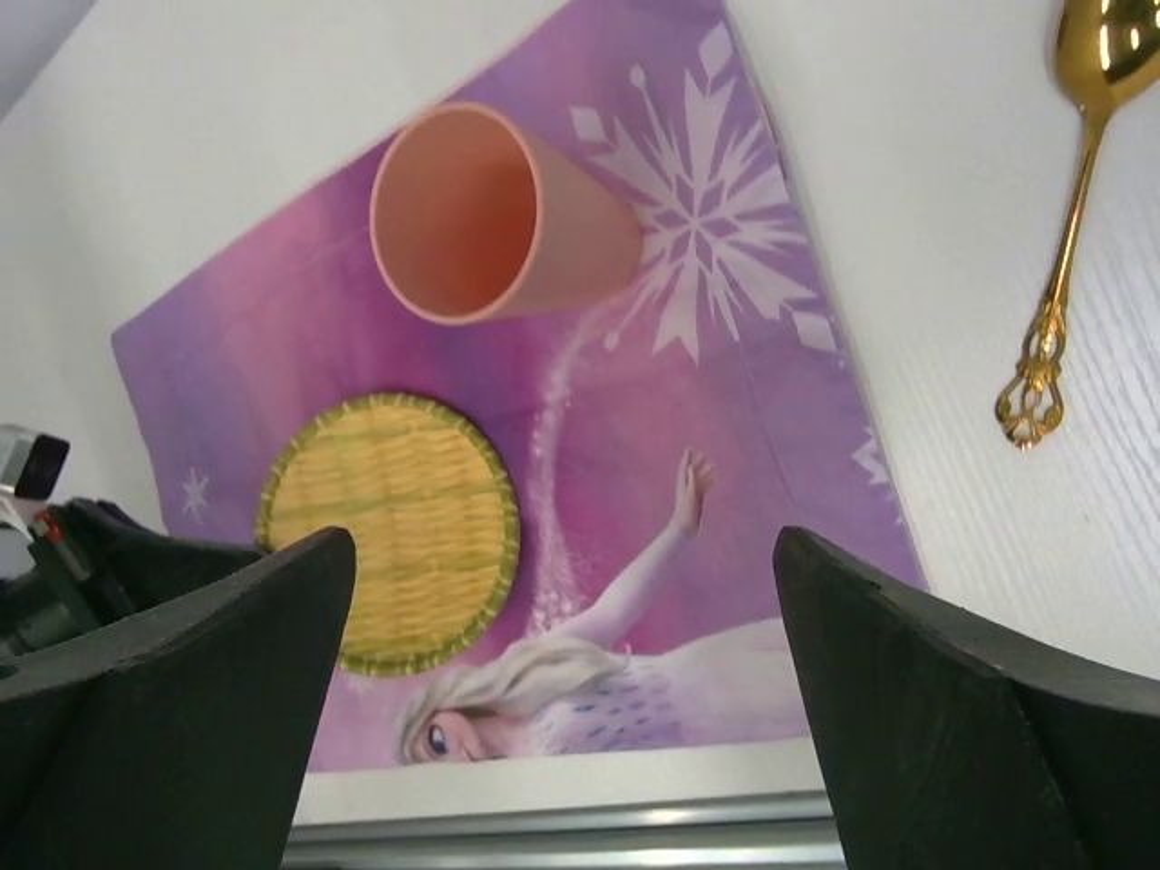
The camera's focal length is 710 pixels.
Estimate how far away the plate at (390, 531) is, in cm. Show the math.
Real size: about 18.3 cm
Edge pixels: (325, 411), (471, 643)
Size in the image = sqrt((471 - 325)^2 + (643 - 411)^2) = 274 px
Distance = focal length * real size / size in the image = 710 * 18.3 / 274 = 47.4 cm
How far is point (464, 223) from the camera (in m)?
0.349
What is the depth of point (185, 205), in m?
0.549
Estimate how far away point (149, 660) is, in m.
0.079
